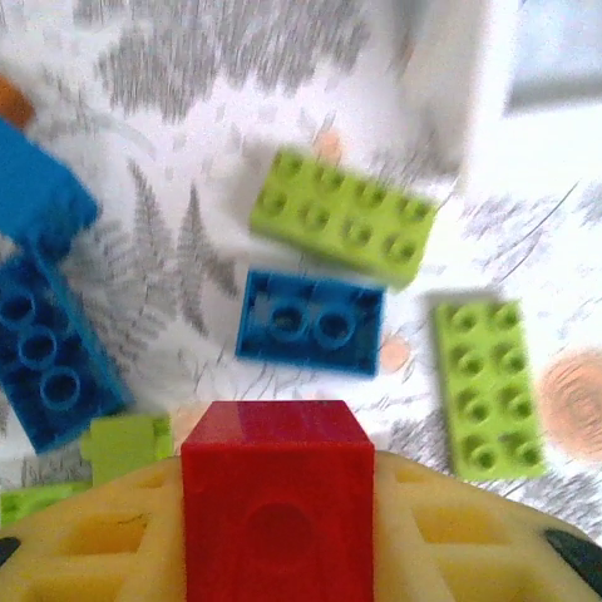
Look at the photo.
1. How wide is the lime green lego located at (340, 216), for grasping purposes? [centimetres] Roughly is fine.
about 3cm
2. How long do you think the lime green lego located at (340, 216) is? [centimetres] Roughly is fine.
about 6cm
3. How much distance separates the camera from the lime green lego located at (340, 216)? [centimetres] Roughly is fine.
about 18cm
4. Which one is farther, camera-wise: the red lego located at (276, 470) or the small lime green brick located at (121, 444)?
the small lime green brick
